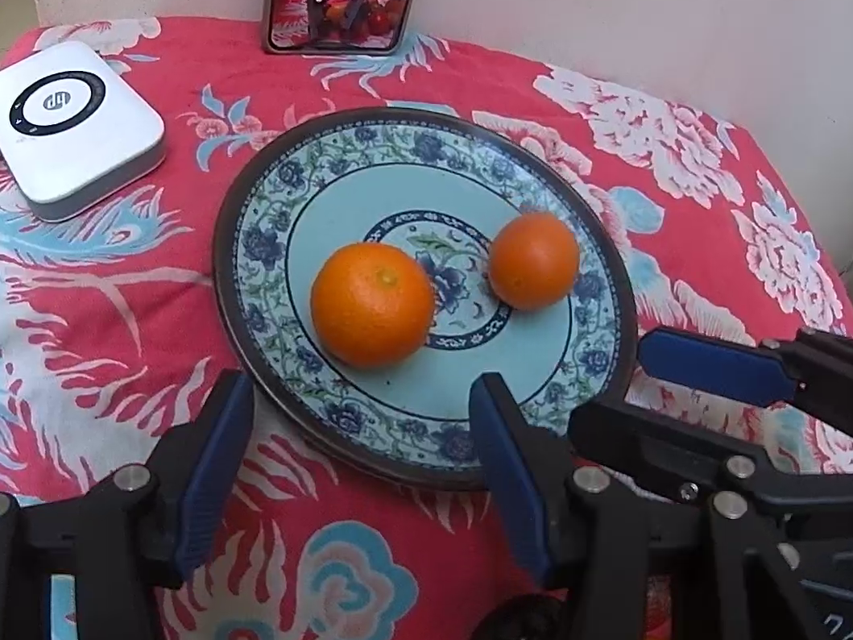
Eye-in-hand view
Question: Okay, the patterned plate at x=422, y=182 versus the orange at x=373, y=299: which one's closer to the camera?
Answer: orange

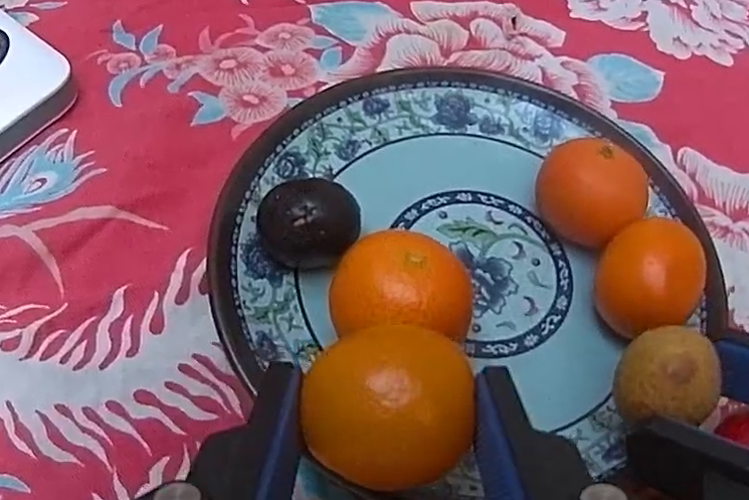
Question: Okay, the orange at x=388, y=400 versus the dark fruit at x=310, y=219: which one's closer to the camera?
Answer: orange

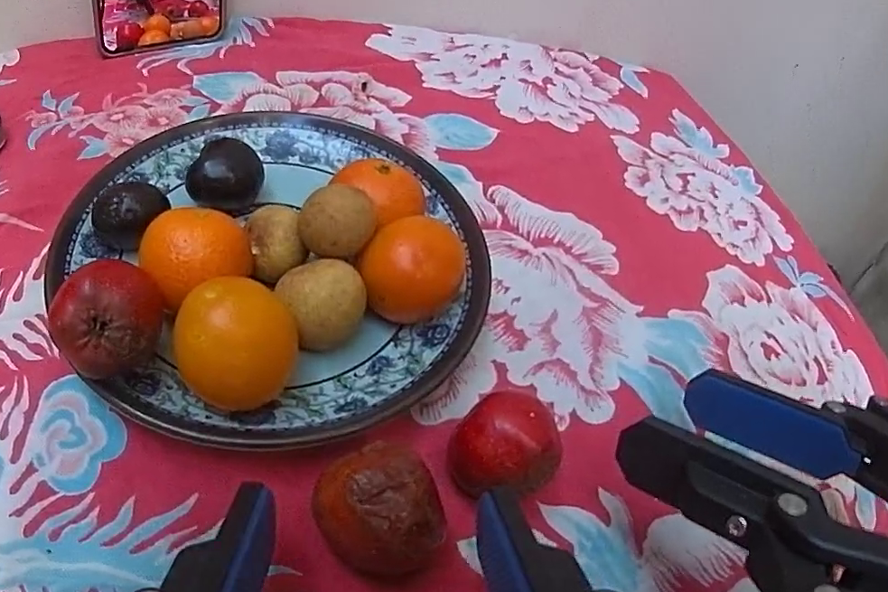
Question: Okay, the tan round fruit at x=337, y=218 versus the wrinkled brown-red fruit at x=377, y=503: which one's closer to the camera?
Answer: wrinkled brown-red fruit

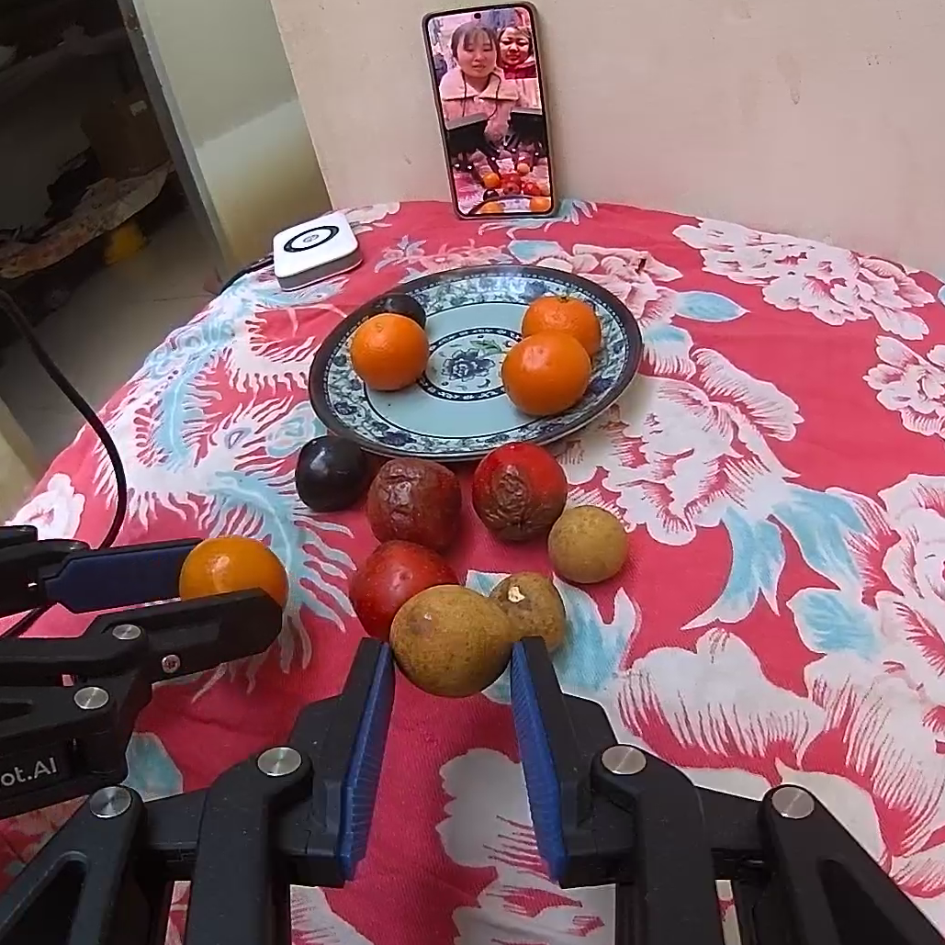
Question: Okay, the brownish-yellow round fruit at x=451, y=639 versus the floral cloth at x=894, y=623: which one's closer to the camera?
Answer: brownish-yellow round fruit

